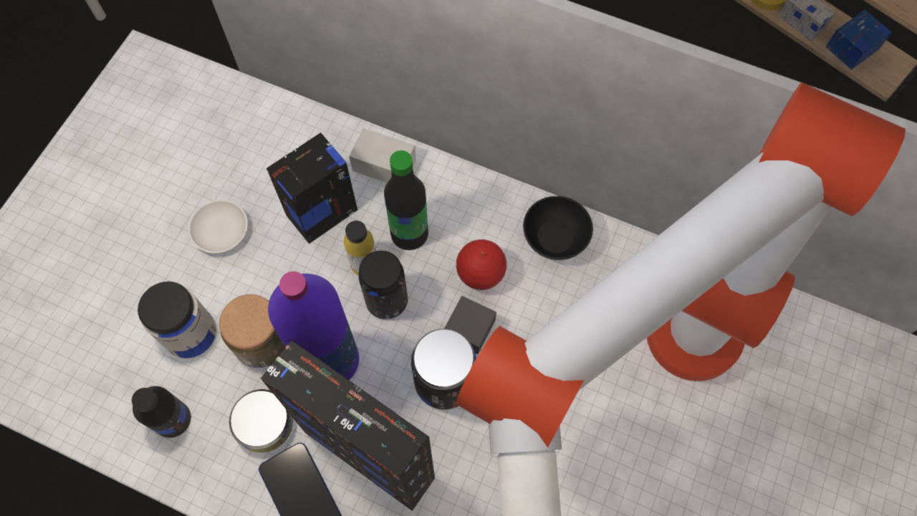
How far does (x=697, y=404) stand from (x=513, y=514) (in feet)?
1.39

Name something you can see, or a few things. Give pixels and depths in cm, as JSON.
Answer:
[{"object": "box", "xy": [377, 154], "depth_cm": 132.6}]

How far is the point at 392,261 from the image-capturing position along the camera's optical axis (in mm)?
1172

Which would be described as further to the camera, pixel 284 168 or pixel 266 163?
pixel 266 163

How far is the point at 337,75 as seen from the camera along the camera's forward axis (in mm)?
1751

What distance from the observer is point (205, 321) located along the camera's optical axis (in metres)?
1.20

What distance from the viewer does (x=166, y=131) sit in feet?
4.58

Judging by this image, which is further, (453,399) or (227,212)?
(227,212)

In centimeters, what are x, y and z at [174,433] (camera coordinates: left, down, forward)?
(40.1, 24.8, 118.4)

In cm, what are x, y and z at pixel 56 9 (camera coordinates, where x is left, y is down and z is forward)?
(111.8, -69.0, 233.0)

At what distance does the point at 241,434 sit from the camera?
1166 mm

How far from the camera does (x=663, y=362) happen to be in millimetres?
1225

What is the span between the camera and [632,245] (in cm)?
132.0

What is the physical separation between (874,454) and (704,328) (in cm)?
33.0

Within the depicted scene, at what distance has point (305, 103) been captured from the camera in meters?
1.42

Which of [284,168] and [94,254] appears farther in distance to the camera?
[94,254]

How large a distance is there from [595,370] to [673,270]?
5.52 inches

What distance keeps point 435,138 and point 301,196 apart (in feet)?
2.19
